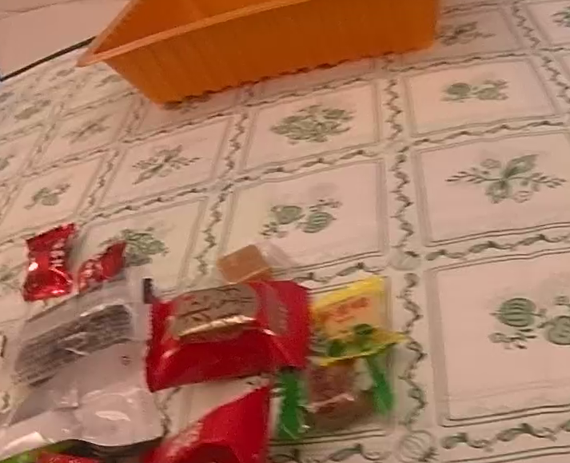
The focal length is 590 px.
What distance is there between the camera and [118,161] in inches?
16.42

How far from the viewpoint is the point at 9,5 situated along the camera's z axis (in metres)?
0.668

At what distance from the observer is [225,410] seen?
0.187 m

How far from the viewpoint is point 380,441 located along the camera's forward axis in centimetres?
19.2

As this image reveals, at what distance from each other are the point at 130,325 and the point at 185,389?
0.131 feet

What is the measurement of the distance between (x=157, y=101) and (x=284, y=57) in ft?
0.355

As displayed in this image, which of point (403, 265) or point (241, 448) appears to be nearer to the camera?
point (241, 448)

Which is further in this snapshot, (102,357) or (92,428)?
(102,357)

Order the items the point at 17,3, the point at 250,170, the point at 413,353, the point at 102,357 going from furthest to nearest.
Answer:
the point at 17,3
the point at 250,170
the point at 102,357
the point at 413,353

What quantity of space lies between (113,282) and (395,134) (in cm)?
17.0

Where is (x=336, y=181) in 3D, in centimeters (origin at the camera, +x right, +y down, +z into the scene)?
(2.6, -2.6, 31.1)

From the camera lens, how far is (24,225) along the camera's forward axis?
0.400 meters

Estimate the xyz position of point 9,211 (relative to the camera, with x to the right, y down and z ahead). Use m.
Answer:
(-0.212, -0.022, 0.429)

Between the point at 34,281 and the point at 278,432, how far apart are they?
0.191 metres

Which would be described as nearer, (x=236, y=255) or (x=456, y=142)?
(x=236, y=255)

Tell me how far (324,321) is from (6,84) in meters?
0.658

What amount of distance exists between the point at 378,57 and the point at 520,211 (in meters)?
0.194

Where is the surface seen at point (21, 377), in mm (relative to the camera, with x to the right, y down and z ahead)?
(-125, 64, 256)

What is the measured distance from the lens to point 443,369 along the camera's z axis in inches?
8.09

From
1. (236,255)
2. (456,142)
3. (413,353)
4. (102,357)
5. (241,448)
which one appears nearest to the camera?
(241,448)

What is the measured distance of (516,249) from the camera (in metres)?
0.237

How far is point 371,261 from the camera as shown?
25.9cm

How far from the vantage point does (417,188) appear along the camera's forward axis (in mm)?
285
